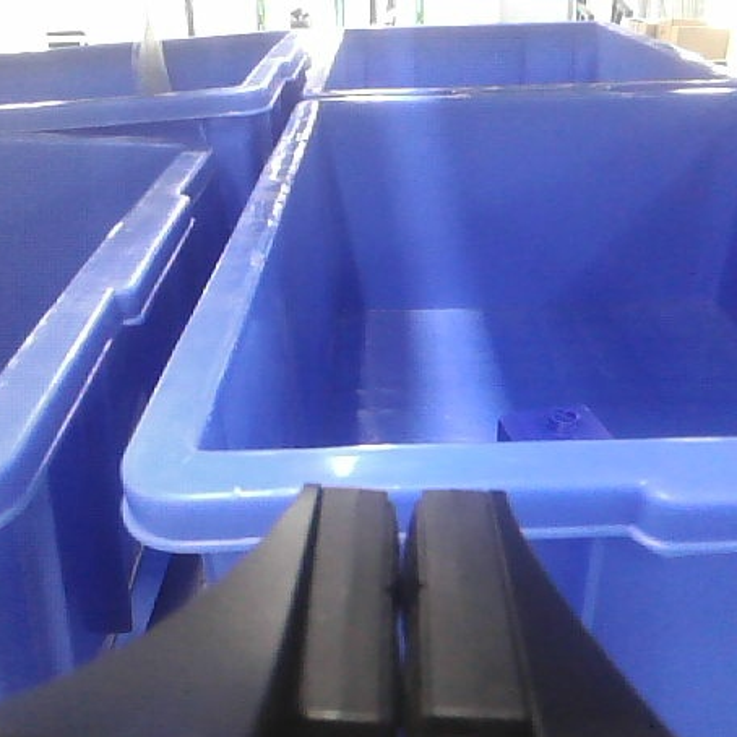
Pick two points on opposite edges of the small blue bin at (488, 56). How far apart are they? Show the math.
Physical size ≈ 34.4 cm
Opposite edges: (319, 62), (684, 51)
Apparent size = √((684 − 319)² + (62 − 51)²) = 365 px
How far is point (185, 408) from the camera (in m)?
0.210
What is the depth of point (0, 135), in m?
0.485
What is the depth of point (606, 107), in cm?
59.3
